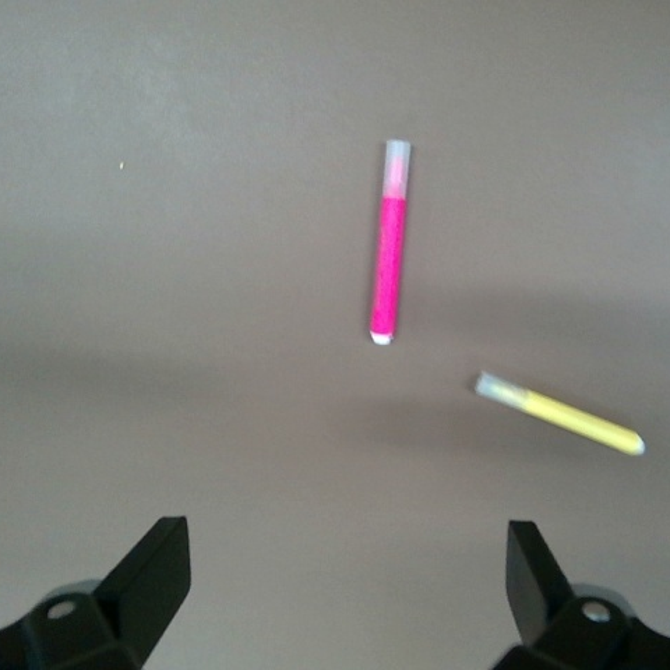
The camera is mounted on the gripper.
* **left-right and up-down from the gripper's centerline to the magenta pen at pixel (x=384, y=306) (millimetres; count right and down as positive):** (9, -56)
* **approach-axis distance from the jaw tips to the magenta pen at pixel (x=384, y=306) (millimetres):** 215
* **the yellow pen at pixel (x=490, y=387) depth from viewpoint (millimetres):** 391
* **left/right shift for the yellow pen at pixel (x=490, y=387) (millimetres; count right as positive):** 86
